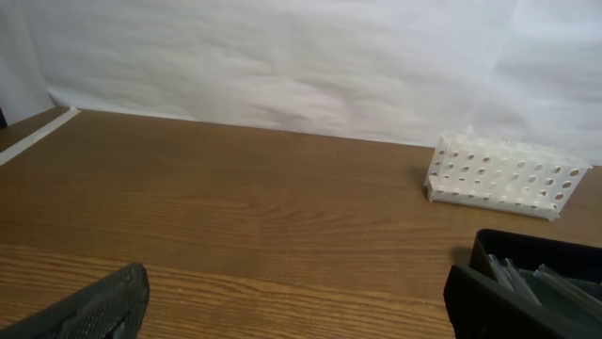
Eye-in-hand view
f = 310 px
Physically, the rack is about 0.198 metres in length.
For the rack versus the tray, the deeper object is the rack.
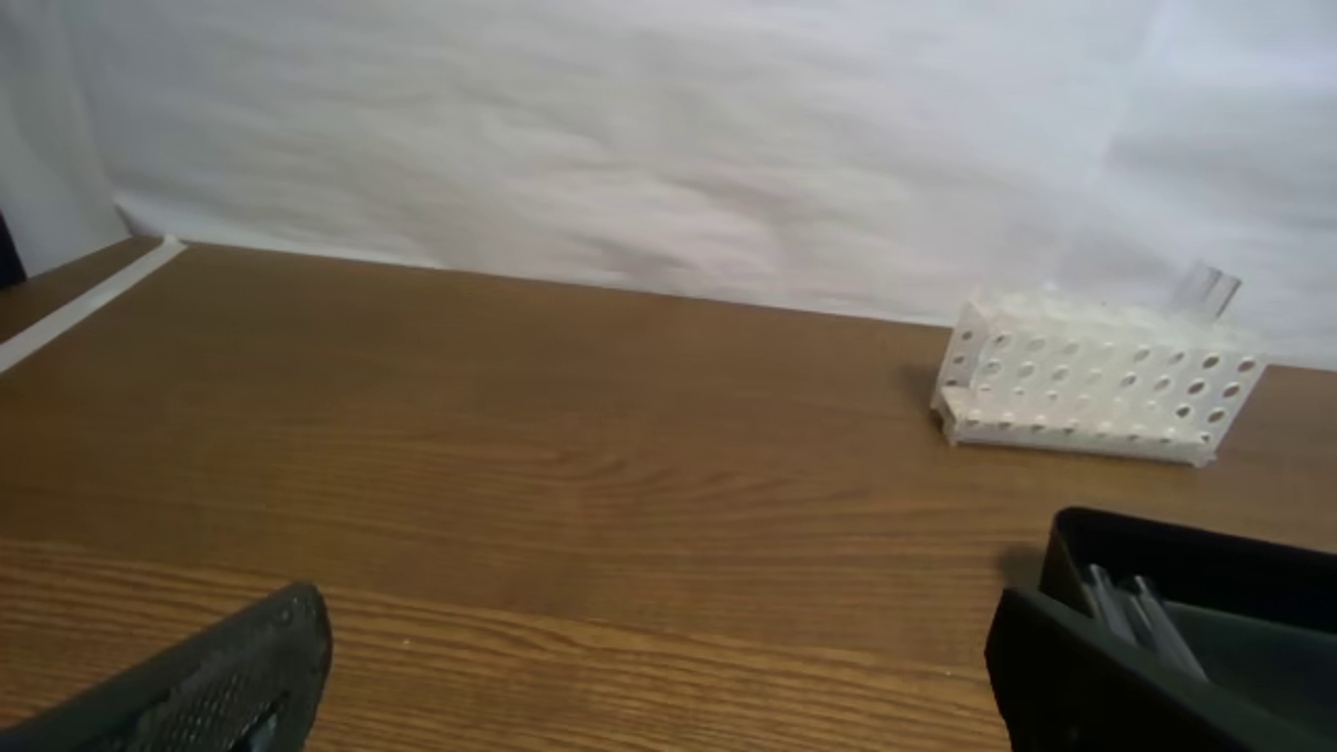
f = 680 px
For the tube versus the rack, the deeper object is the tube.
